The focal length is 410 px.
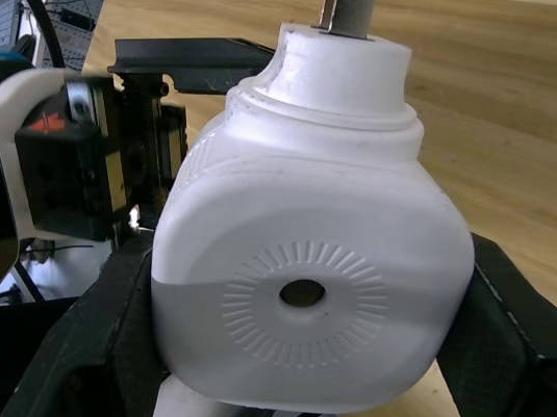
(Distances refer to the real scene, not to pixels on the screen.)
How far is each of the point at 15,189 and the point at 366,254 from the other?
11.2 cm

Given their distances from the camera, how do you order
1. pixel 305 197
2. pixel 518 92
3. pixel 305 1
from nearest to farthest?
pixel 305 197 < pixel 518 92 < pixel 305 1

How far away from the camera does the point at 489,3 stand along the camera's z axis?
210 mm

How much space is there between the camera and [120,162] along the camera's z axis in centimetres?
13.6

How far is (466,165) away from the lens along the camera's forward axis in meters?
0.212

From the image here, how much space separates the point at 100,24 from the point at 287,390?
54.5 centimetres

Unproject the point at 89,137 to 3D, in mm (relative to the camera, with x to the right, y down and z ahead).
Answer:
(-57, -21, 118)

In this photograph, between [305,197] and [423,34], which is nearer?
[305,197]

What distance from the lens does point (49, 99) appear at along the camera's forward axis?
133 mm

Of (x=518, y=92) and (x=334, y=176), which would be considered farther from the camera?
(x=518, y=92)

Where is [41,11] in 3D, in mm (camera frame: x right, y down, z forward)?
(-97, -80, 156)

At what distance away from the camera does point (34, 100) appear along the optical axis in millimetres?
130

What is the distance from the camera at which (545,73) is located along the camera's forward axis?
0.634 feet

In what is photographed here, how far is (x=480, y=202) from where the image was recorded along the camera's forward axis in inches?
8.16

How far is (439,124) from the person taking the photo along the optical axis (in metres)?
0.222

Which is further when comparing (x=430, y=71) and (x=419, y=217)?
(x=430, y=71)

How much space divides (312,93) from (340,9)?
0.048 ft

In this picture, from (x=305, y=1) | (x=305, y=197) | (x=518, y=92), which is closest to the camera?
(x=305, y=197)

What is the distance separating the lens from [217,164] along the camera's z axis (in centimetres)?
6.7

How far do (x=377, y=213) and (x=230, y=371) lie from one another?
1.68 inches

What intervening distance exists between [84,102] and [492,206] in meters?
0.187

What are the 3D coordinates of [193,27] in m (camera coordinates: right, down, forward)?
(-0.080, -0.169, 0.369)
